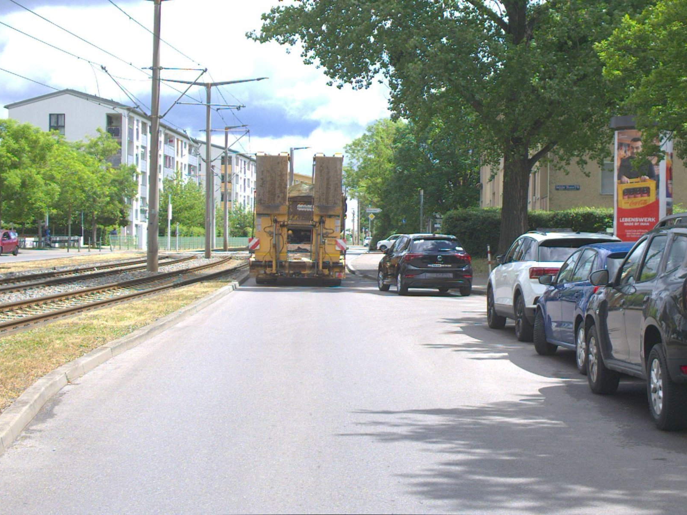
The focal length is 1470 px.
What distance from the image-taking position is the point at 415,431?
11465 millimetres

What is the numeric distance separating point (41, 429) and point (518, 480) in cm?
399

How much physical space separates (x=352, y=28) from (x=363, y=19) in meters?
0.48

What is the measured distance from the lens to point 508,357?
18405mm

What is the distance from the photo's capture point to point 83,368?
594 inches

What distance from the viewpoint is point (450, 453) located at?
34.2 feet

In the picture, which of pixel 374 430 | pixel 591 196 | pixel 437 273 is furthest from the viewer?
pixel 591 196

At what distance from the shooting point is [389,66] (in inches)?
1767

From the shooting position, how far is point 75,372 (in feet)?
48.2

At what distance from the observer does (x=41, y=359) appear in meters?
16.4

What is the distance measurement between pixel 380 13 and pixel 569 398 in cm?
2876

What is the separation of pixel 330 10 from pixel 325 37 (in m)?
0.98

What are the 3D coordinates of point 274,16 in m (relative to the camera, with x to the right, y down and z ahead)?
(-2.06, -7.17, 43.88)

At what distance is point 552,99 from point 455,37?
747cm

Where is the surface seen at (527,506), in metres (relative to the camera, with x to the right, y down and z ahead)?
(1.05, 1.41, 8.42)

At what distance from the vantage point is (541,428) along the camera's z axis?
11.8 m

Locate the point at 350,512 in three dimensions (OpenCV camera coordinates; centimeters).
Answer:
(4, 142, 824)

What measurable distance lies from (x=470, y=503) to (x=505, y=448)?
7.31 ft

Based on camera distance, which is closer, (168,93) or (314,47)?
(314,47)

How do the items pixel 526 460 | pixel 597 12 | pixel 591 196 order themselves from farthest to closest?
pixel 591 196, pixel 597 12, pixel 526 460

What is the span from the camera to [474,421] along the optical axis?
12144 millimetres

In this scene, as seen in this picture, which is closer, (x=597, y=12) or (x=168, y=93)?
(x=597, y=12)

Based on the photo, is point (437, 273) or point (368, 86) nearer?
point (437, 273)
